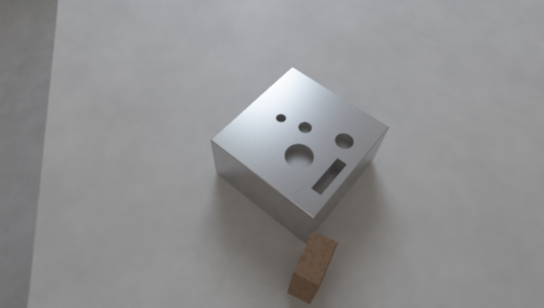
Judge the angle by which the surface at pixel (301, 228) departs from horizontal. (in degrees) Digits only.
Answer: 90
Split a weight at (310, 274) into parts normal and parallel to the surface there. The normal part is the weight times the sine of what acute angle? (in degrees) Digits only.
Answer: 90
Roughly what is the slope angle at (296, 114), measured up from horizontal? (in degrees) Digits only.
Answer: 0
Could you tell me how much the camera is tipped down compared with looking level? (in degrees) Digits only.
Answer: 58
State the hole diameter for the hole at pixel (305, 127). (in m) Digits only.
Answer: 0.01
